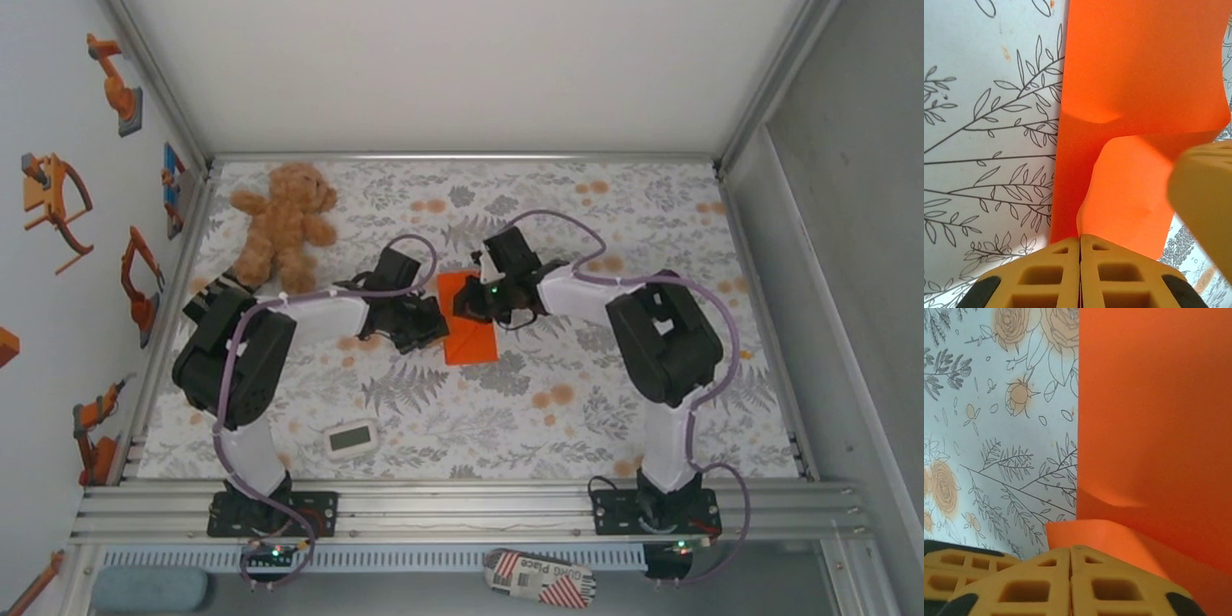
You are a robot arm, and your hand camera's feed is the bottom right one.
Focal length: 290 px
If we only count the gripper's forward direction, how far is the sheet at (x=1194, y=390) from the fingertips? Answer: around 2.2 centimetres
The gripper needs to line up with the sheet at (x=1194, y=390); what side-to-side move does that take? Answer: right 3.9 centimetres
